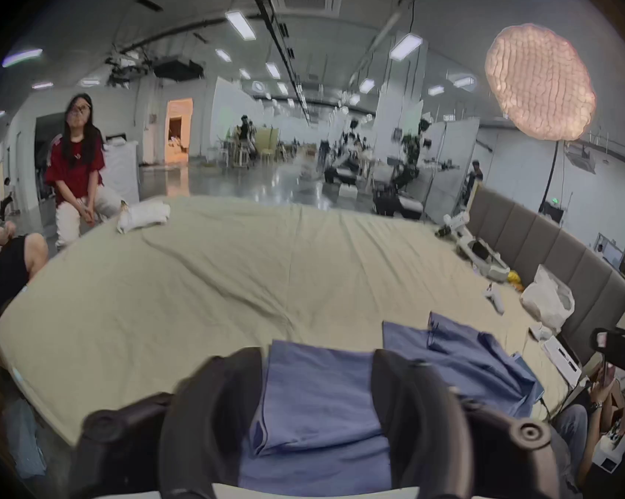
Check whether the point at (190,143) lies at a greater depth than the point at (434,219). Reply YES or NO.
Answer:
YES.
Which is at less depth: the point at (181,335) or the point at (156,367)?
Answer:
The point at (156,367).
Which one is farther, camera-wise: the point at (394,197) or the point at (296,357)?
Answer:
The point at (394,197).
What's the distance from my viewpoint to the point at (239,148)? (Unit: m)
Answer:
Approximately 5.45 m.
